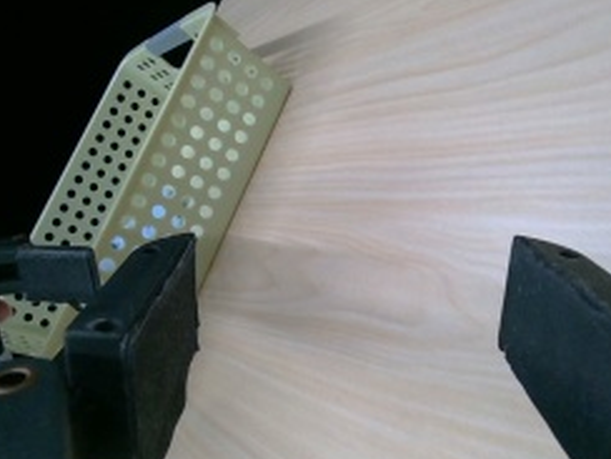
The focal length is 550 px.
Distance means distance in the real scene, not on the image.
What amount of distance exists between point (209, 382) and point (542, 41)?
25.6cm

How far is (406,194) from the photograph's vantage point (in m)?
0.269

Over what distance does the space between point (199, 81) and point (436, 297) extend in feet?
0.749

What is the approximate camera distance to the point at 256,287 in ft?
1.100

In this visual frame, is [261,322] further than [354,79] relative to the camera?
No

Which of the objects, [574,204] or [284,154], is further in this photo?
[284,154]

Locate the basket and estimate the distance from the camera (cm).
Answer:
(171, 169), 36.3 cm

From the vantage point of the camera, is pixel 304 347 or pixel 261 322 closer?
pixel 304 347

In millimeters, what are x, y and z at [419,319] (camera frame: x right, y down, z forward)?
(48, 38, 230)

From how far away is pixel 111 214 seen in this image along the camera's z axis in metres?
0.338

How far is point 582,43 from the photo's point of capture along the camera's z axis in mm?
228

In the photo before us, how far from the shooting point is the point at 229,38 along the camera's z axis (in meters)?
0.379

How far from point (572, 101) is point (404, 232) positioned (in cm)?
8.9

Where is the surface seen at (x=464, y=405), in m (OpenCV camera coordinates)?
(0.058, 0.063, 0.198)

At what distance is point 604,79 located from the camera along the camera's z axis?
21.3 cm

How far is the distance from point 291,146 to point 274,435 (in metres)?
0.193

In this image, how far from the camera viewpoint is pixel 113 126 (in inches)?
20.78

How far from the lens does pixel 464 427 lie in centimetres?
19.4
